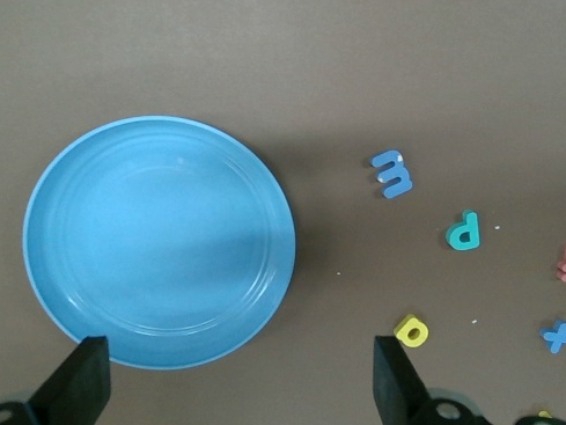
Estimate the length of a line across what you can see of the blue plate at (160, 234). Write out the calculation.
Real size: about 19.8 cm
Edges: (39, 179), (279, 303)
Size in pixels = sqrt((279 - 39)^2 + (303 - 179)^2) = 270 px
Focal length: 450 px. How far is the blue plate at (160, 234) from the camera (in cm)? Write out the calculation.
Distance from the camera = focal length * real size / size in pixels = 450 * 19.8 / 270 = 33.0 cm
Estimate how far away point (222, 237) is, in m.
0.35
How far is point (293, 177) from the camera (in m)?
0.35
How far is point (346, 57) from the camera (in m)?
0.34
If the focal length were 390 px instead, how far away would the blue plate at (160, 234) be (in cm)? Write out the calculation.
Distance from the camera = focal length * real size / size in pixels = 390 * 19.8 / 270 = 28.6 cm
